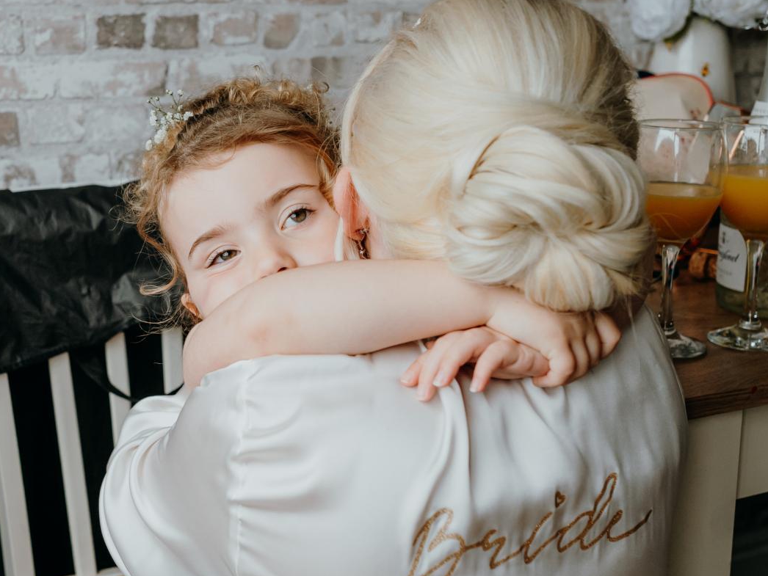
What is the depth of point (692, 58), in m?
2.098
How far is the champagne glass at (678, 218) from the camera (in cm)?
122.2
